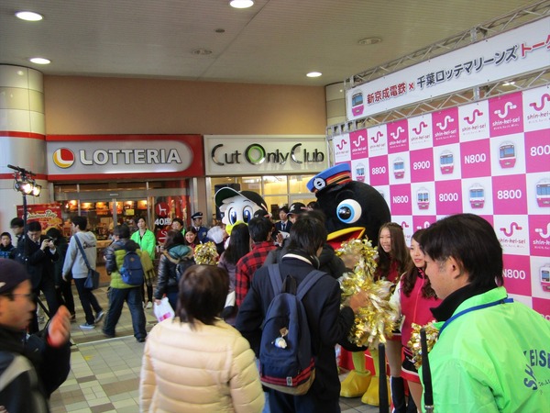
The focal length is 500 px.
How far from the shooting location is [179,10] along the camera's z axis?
781cm

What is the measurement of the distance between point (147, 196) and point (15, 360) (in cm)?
1122

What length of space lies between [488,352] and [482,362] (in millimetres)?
31

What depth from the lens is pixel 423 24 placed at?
364 inches

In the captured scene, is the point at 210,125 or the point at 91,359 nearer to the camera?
the point at 91,359

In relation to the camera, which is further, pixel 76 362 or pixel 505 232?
pixel 76 362

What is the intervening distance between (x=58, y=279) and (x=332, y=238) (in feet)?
16.8

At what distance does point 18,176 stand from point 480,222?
365 inches

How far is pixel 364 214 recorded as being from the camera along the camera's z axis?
4625mm

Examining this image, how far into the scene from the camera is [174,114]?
12.5m

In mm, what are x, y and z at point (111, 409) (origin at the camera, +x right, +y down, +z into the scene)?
(-1505, 1868, 4559)

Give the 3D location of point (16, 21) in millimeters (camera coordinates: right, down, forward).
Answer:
(-4171, -2975, 7980)

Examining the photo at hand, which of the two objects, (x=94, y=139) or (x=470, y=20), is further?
(x=94, y=139)

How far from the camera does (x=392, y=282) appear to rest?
13.2ft

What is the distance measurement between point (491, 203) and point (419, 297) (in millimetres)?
1526

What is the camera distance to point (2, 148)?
10281 mm

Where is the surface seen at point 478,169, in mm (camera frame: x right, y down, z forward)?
(1810, -331, 4418)

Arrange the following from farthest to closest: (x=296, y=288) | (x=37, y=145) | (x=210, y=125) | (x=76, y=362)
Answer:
(x=210, y=125)
(x=37, y=145)
(x=76, y=362)
(x=296, y=288)

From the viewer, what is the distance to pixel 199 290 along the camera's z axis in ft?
6.91

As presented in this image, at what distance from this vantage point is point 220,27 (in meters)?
8.75

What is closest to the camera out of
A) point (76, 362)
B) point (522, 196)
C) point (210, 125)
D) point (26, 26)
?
point (522, 196)

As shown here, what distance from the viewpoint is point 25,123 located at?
34.8 ft

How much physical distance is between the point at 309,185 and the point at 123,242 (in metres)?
3.20
